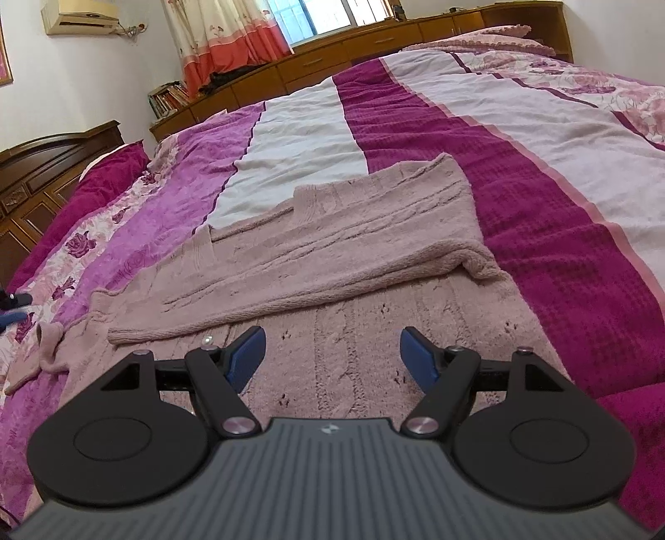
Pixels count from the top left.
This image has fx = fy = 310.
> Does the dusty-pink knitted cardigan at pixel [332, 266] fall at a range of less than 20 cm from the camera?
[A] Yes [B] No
B
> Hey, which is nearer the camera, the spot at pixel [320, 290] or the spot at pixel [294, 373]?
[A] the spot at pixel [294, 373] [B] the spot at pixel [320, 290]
A
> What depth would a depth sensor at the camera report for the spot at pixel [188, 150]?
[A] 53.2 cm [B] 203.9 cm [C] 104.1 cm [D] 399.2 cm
C
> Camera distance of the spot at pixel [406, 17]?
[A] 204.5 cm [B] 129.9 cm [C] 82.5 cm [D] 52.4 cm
A
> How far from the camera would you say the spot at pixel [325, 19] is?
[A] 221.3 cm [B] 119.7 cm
A
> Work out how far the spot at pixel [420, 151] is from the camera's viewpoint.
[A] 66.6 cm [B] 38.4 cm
B
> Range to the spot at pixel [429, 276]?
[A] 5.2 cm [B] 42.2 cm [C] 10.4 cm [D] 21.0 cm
D
